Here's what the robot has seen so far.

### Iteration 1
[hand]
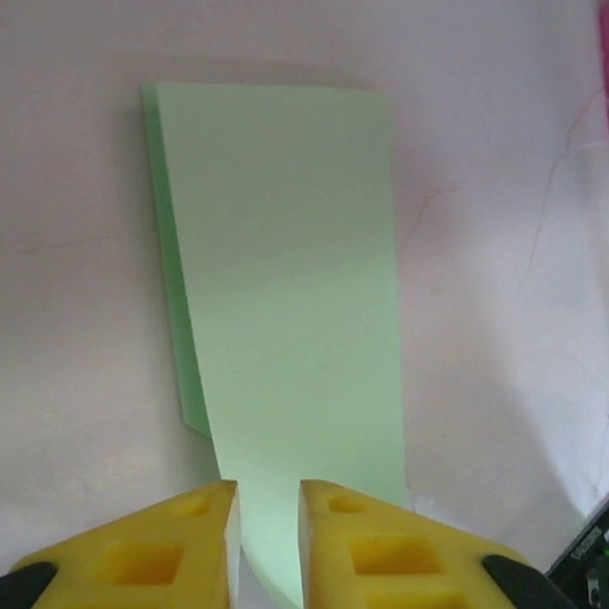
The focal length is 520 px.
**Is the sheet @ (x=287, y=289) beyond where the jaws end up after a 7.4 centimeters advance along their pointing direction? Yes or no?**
yes


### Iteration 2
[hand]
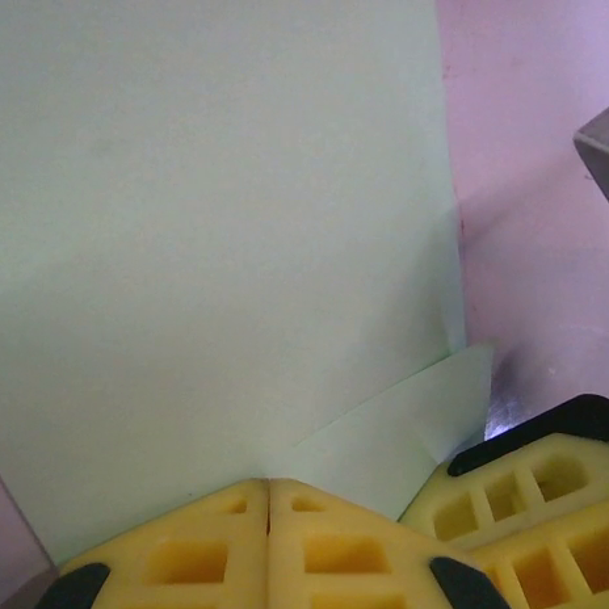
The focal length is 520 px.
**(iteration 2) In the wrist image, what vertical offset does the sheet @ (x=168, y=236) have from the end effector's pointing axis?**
Around 4.9 centimeters up, I think.

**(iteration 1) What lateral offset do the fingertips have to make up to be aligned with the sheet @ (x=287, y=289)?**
Roughly 0.7 centimeters right for the sheet @ (x=287, y=289).

